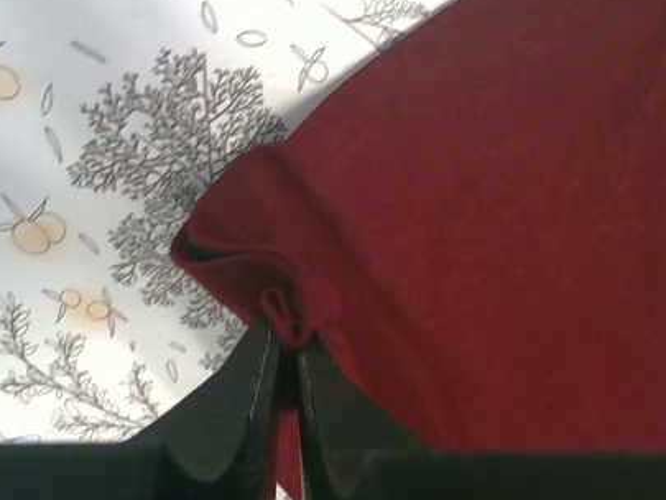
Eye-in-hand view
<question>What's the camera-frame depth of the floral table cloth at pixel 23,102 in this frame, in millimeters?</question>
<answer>161 mm</answer>
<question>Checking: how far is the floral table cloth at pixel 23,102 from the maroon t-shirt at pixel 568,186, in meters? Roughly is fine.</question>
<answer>0.16 m</answer>
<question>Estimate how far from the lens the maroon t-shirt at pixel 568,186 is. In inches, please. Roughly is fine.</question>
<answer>8 in</answer>
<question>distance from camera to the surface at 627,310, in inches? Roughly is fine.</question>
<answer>9 in</answer>
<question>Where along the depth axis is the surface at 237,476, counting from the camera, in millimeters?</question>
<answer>77 mm</answer>
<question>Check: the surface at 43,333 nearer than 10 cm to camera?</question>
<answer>No</answer>
